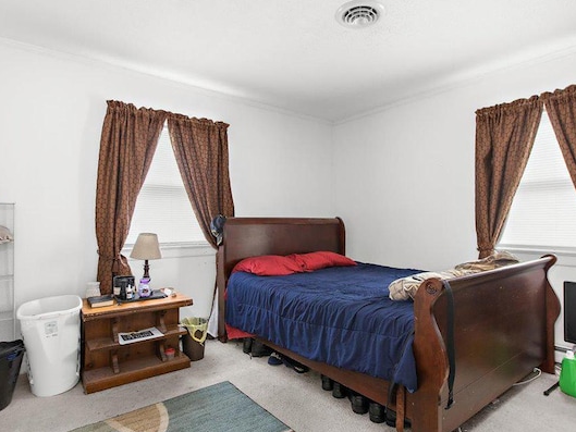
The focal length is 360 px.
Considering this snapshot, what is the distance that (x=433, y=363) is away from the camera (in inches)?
66.0

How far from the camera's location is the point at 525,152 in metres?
3.02

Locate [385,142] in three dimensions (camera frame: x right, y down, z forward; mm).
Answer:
(1162, -871, 4279)

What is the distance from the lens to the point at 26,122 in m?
2.98

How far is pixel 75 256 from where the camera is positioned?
3.15 m

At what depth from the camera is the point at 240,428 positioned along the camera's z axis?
2090 millimetres

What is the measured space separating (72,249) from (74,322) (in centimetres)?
75

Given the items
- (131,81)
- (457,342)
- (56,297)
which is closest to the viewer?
(457,342)

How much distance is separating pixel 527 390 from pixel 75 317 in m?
3.25

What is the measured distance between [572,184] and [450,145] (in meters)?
1.11

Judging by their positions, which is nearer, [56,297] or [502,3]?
[502,3]

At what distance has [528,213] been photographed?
3114 mm

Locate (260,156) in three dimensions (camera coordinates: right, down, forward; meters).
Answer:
(-0.32, -0.70, 4.33)

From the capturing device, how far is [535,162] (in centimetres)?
307

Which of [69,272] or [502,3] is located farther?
[69,272]

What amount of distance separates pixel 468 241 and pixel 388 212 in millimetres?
1017

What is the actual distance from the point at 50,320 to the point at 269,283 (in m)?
1.56

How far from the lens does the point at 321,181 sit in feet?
16.1

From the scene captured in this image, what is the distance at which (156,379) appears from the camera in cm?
277

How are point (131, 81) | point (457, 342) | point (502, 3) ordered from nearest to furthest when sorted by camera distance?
1. point (457, 342)
2. point (502, 3)
3. point (131, 81)

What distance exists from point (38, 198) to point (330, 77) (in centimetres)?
277

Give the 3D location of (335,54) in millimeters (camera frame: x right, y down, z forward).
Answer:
(412, -1369, 3125)

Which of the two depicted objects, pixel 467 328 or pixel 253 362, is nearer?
pixel 467 328
